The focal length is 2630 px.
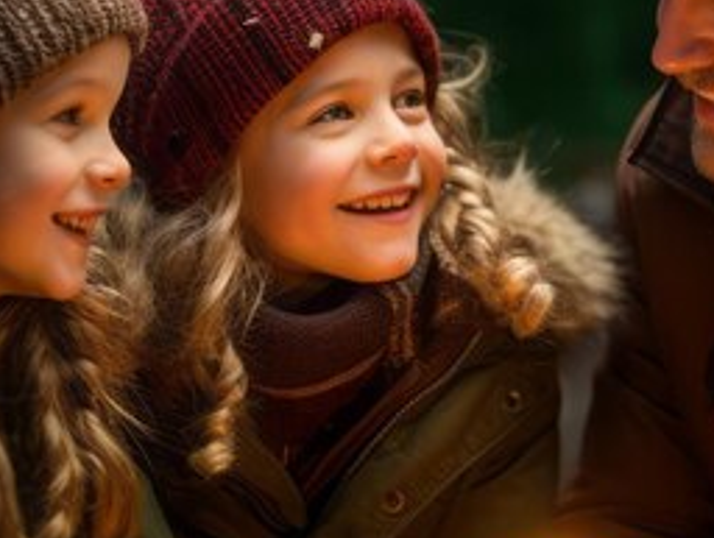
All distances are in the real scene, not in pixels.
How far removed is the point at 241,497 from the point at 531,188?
673 mm

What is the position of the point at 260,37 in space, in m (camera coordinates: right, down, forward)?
(-0.13, -0.32, 3.65)

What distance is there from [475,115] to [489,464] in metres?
0.69

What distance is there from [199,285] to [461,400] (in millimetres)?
418

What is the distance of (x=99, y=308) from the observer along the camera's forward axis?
136 inches

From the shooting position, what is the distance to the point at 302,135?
370cm

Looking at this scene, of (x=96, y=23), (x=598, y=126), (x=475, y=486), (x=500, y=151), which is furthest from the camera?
(x=598, y=126)

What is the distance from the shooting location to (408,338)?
147 inches

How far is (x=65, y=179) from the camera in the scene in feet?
10.5

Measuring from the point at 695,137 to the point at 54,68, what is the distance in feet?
3.04

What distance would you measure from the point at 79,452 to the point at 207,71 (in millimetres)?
653

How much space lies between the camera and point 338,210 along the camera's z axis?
12.1 ft

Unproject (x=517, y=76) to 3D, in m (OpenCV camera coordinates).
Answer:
(0.48, -0.57, 7.82)

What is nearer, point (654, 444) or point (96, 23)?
point (96, 23)

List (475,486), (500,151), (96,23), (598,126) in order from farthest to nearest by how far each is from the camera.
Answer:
(598,126) → (500,151) → (475,486) → (96,23)

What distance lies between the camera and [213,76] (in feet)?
12.1

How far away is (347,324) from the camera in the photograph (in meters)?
3.66

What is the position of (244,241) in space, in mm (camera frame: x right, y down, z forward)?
(-161, -40, 3761)

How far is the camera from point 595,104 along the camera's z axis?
25.5ft

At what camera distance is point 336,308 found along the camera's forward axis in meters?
3.73

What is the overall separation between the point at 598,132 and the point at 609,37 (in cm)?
44

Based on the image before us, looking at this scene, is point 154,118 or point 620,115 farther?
point 620,115
